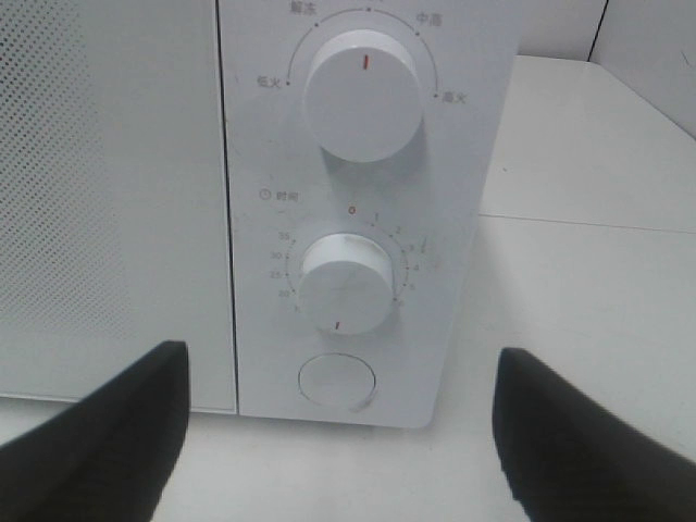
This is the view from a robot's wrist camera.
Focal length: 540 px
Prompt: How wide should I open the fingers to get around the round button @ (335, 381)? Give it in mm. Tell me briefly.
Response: About 35 mm across.

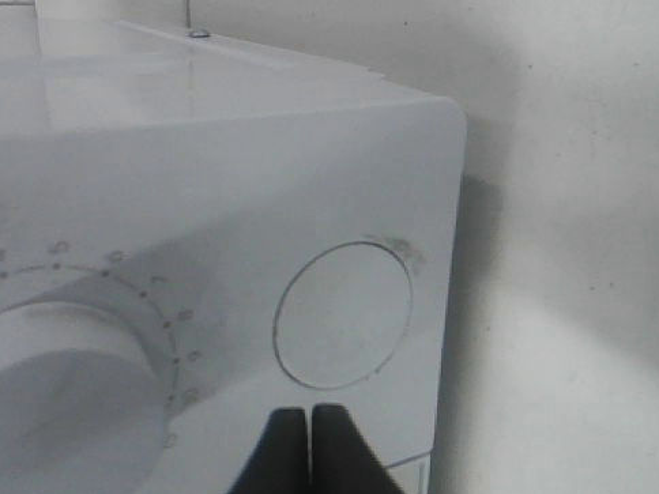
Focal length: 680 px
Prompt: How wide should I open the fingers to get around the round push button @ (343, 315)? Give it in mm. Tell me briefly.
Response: About 36 mm across.

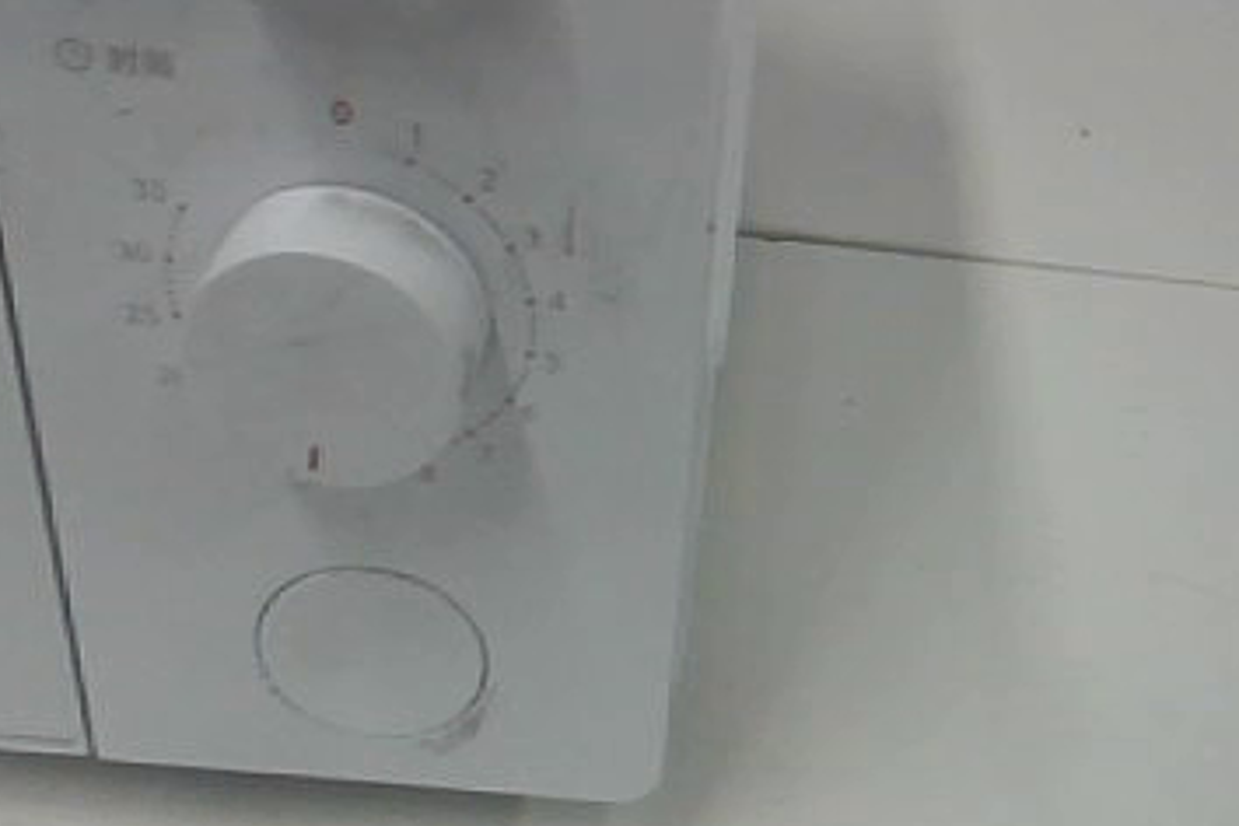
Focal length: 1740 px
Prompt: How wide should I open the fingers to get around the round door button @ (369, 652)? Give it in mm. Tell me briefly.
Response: About 35 mm across.

